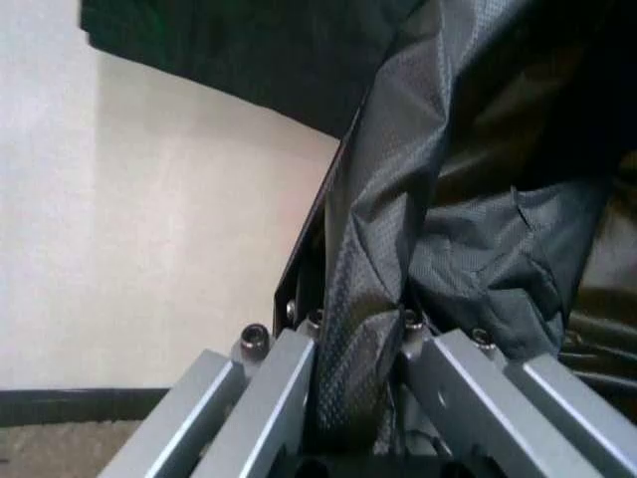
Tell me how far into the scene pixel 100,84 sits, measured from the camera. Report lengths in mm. 229 mm
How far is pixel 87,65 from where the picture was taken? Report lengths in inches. 8.7 in
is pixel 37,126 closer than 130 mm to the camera no
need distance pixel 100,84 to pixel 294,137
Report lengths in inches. 6.0 in
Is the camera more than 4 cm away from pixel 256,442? yes
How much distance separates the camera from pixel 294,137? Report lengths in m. 0.298 m
